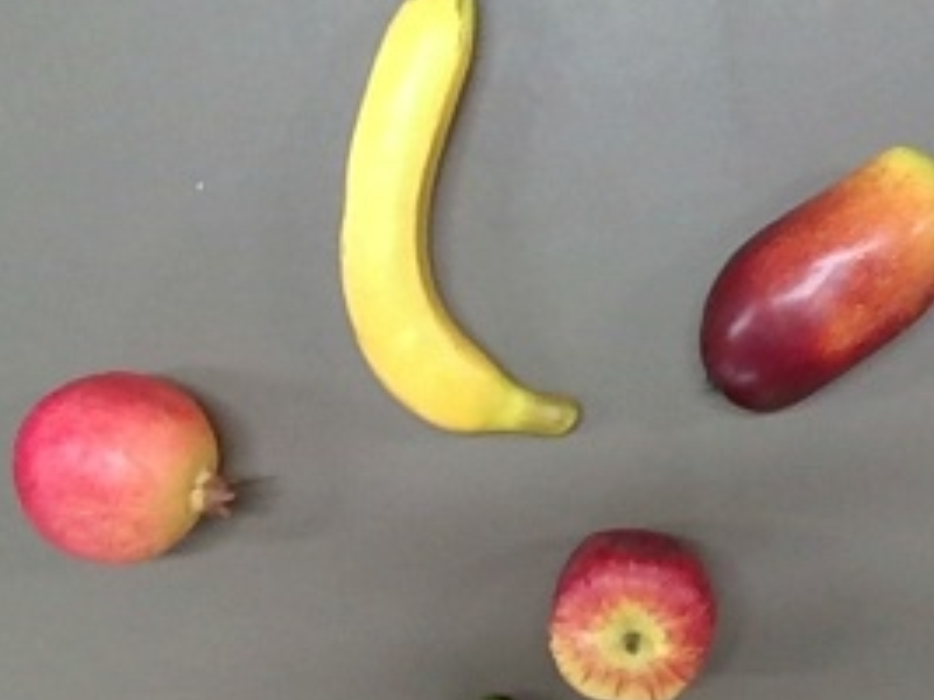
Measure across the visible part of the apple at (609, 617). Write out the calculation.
Physical span ≈ 6.4 cm
Opposite edges: (550, 617), (715, 617)
Span in the image = 715 - 550 = 165 px
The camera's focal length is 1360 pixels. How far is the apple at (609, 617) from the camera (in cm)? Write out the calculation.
Depth = focal length × physical span / span in the image = 1360 × 6.4 / 165 = 52.8 cm
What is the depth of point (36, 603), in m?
0.599
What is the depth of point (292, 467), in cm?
58.6
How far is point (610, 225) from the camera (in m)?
0.565
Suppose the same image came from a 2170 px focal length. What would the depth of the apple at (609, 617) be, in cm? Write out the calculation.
Depth = focal length × physical span / span in the image = 2170 × 6.4 / 165 = 84.2 cm
